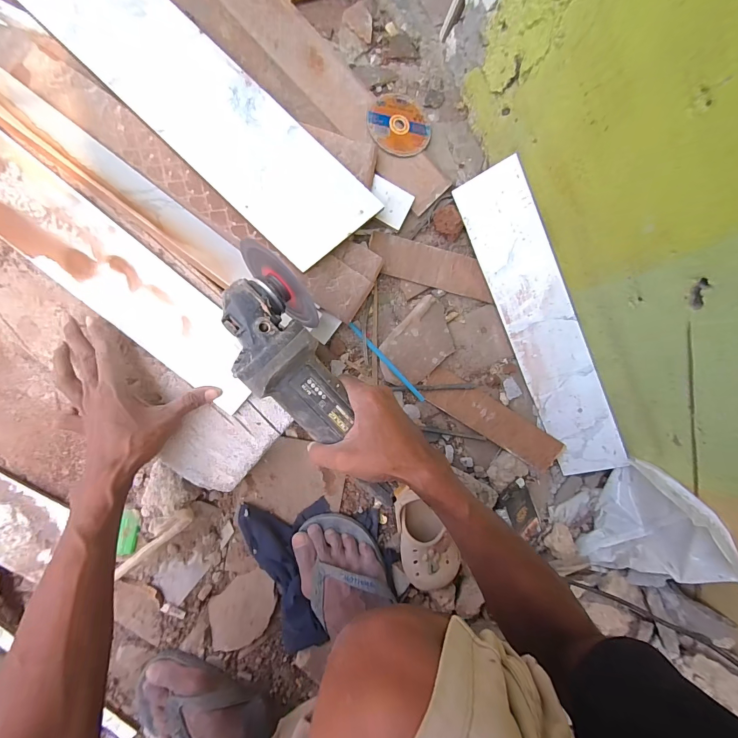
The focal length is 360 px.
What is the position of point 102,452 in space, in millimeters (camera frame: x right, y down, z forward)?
(-250, 79, 337)

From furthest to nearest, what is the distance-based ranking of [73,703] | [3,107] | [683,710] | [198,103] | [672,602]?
[672,602], [198,103], [3,107], [73,703], [683,710]

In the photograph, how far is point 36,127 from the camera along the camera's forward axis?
0.401m

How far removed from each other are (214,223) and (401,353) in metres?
0.317

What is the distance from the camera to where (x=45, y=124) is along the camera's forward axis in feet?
1.347

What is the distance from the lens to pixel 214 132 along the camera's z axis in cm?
47.5

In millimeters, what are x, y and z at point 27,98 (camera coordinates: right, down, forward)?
(-390, -308, 422)

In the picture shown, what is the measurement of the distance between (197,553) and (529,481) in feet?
1.728

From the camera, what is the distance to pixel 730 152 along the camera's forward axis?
12.08 inches

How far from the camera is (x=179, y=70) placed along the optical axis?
1.595ft

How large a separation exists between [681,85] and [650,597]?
0.648 m

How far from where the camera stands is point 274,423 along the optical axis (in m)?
0.444

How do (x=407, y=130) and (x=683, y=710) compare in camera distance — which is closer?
(x=683, y=710)

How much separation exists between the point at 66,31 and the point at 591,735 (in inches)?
35.36

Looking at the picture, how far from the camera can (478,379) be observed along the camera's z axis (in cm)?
59.2

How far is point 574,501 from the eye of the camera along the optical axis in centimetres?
59.4

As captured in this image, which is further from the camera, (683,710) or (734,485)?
(734,485)

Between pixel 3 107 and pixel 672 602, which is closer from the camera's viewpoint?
pixel 3 107

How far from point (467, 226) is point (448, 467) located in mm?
394

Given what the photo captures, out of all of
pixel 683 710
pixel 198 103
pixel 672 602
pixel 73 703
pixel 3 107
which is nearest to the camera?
pixel 683 710

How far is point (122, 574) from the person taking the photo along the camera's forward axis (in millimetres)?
474

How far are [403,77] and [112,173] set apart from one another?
0.448 metres

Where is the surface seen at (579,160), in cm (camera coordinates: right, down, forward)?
(24.7, -24.4, 43.1)
